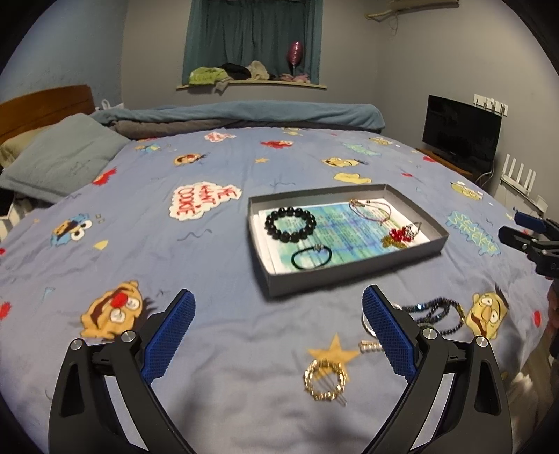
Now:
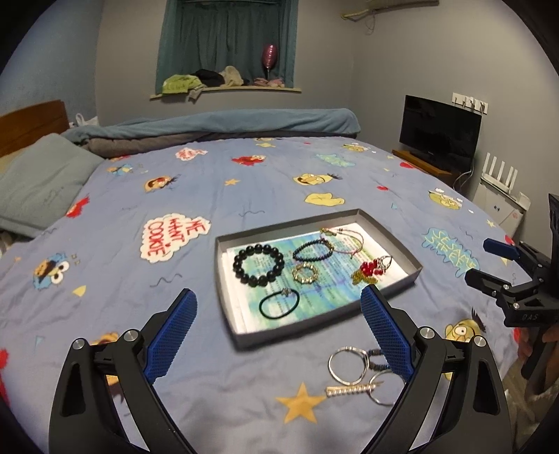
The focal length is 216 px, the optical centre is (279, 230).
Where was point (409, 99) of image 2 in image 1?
[432, 100]
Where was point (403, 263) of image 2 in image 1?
[429, 233]
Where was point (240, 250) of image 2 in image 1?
[272, 212]
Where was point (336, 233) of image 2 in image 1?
[365, 204]
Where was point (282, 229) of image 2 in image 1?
[313, 196]
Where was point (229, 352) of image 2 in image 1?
[258, 302]
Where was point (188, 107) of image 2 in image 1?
[214, 98]
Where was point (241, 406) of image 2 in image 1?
[267, 357]
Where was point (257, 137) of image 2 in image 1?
[284, 127]
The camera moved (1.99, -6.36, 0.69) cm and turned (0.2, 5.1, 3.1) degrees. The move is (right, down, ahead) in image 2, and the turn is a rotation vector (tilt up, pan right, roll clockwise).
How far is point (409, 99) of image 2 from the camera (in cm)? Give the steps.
In image 1: (432, 100)
Lens distortion: too large to triangulate
Depth by eye: about 128.1 cm
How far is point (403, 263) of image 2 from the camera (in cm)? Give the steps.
In image 1: (429, 233)
Lens distortion: too large to triangulate
Depth by eye: about 32.7 cm
